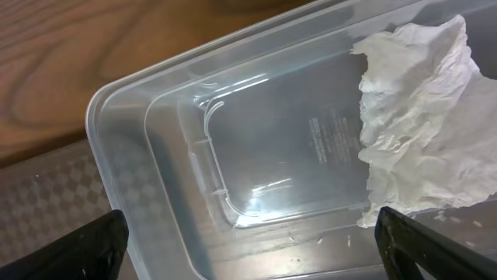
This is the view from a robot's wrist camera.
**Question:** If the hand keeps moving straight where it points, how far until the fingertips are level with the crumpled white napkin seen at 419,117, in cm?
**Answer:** 7.2 cm

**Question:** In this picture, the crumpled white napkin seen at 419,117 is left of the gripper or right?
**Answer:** right

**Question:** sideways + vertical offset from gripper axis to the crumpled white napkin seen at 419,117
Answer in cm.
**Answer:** right by 10.4 cm, up by 2.0 cm

